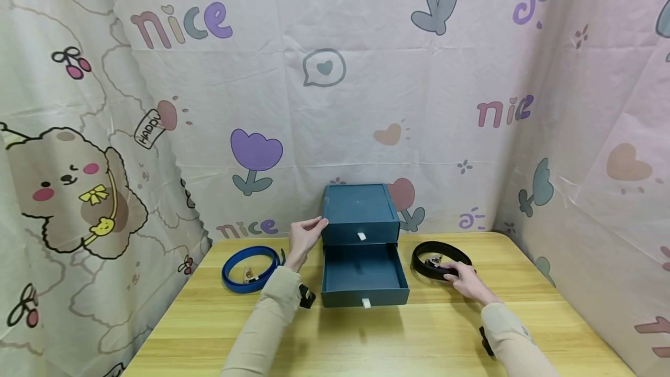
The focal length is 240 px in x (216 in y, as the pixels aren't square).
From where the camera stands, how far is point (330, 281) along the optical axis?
22.98 inches

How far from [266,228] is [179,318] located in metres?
0.341

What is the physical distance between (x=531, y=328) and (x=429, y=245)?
0.291m

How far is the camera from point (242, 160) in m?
0.694

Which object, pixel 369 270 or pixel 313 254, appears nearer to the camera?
pixel 369 270

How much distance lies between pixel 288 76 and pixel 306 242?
1.437 feet

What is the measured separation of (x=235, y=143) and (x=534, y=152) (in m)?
0.863

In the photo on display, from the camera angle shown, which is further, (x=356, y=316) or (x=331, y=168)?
(x=331, y=168)

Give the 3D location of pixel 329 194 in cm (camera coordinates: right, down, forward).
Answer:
(-3.4, 2.2, 70.1)

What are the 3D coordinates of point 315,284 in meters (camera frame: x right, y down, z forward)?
(-0.069, 0.288, 0.649)

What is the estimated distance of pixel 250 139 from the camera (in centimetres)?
66.1

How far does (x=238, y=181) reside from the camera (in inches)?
28.69

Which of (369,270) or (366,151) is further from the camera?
(366,151)

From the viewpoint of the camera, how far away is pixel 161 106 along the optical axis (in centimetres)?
60.3

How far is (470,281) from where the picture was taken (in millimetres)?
551

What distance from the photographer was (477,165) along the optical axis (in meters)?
0.730

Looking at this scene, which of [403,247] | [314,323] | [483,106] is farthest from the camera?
[403,247]

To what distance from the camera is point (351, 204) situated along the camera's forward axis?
0.641 metres

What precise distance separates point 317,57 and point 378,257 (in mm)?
573

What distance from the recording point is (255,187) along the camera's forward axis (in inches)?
29.17

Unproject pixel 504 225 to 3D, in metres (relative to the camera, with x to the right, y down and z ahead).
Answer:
(0.597, 0.155, 0.890)

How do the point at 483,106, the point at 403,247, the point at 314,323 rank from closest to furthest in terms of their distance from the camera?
the point at 314,323 → the point at 483,106 → the point at 403,247

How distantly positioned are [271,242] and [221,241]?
191 mm
